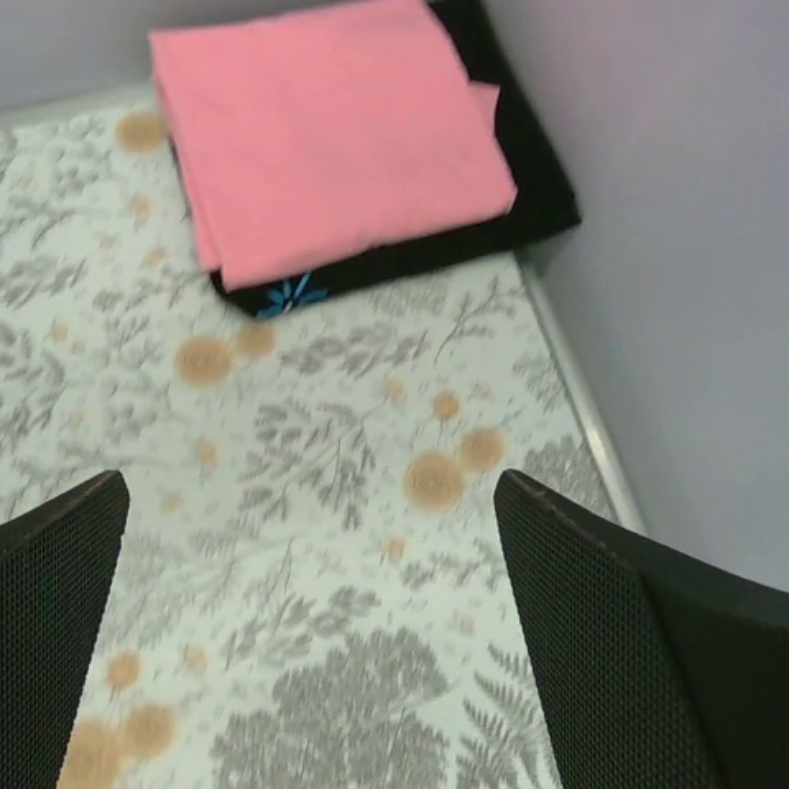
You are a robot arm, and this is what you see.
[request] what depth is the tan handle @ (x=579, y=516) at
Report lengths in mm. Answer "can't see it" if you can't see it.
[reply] can't see it
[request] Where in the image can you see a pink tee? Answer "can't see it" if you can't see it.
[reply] (x=324, y=132)
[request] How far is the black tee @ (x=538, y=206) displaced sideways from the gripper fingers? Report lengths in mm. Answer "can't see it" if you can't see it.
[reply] 159 right
